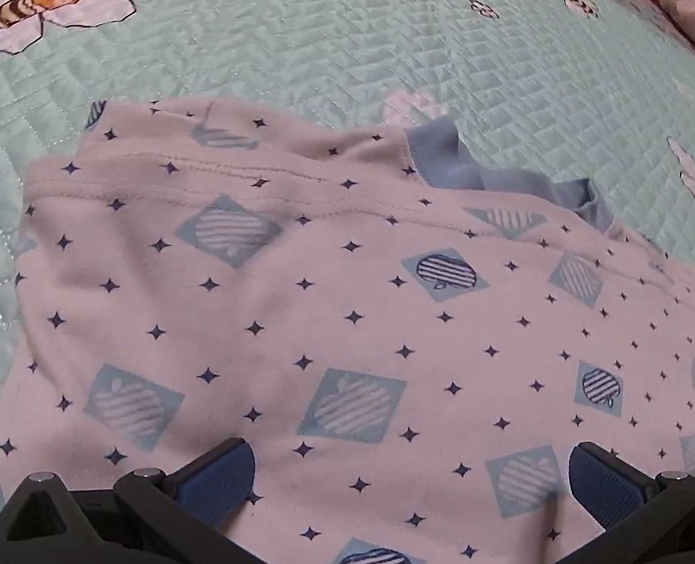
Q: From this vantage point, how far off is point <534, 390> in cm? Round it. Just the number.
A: 18
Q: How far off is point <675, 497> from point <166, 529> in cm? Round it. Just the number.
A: 9
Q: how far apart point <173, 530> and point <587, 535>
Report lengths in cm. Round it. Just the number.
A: 16
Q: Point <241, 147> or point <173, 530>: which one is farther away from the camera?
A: point <241, 147>
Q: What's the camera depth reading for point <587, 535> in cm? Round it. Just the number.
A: 15
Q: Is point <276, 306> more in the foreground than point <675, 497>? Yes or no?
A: no
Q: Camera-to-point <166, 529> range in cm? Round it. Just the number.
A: 7
